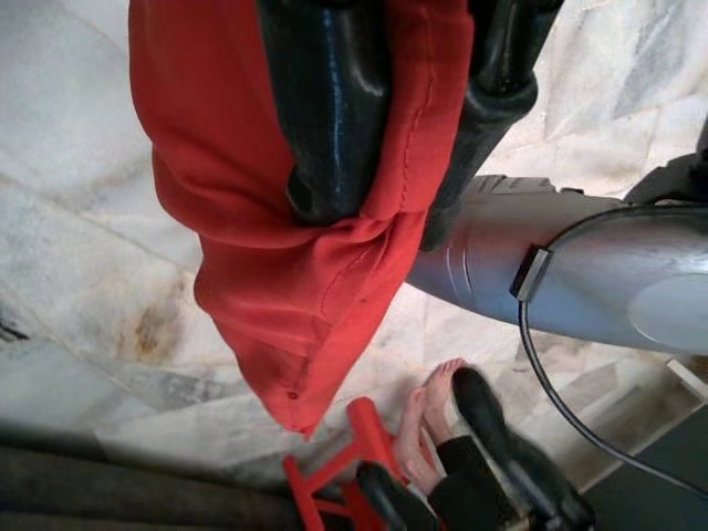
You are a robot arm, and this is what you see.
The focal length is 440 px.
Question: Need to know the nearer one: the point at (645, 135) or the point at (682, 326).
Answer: point at (682, 326)

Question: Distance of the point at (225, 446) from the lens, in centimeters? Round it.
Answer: 116

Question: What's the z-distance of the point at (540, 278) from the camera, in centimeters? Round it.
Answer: 25

